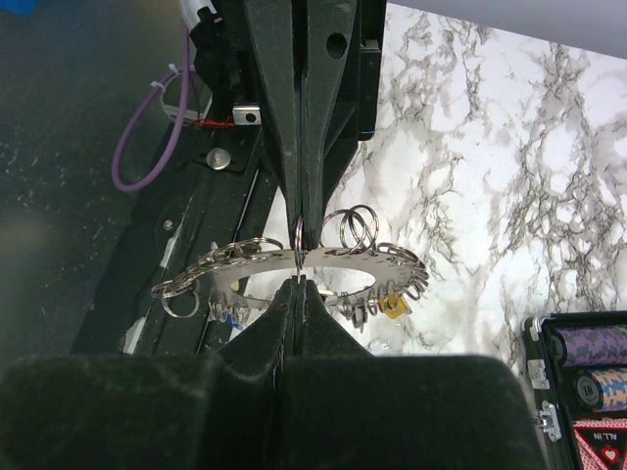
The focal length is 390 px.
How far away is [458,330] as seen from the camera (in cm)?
42.8

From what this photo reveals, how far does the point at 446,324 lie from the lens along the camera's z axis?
43.0cm

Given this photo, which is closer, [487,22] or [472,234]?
[472,234]

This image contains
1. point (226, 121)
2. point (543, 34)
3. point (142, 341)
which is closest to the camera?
point (142, 341)

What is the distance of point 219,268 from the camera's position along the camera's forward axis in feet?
0.58

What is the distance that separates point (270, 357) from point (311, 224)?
0.282 feet

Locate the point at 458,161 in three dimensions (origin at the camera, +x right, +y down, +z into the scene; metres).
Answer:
(0.186, -0.100, 0.503)

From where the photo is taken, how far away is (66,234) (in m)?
0.44

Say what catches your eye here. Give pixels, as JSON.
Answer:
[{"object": "yellow key", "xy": [395, 306]}]

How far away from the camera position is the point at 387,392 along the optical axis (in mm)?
32

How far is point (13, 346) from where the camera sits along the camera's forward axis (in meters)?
0.39

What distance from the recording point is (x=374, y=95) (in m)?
0.19

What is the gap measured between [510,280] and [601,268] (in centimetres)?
11.9

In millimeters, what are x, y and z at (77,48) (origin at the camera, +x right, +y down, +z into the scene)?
(-328, -260, 524)

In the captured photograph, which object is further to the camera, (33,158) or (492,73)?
(492,73)

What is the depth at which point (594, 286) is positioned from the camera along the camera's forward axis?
456mm

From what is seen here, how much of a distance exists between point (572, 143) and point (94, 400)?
0.63 m

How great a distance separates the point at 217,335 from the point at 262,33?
0.34m
